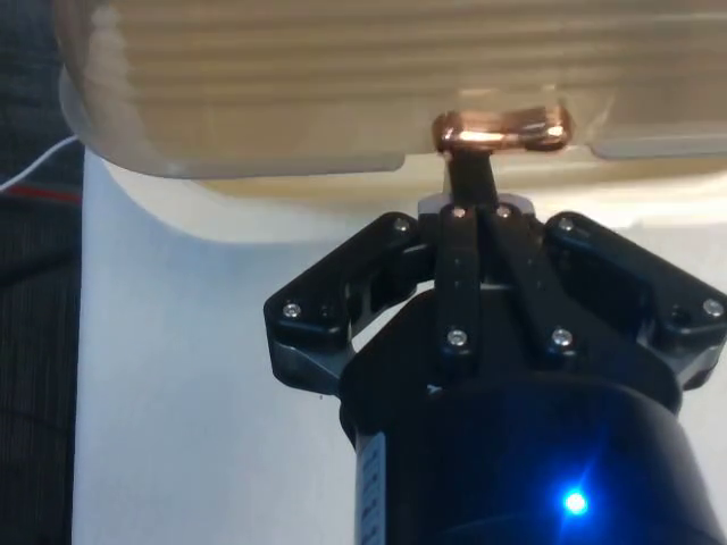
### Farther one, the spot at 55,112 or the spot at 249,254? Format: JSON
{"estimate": "spot at 55,112"}

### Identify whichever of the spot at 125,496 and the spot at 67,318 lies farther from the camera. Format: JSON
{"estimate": "spot at 67,318"}

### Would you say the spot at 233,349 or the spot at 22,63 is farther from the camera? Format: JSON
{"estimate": "spot at 22,63"}

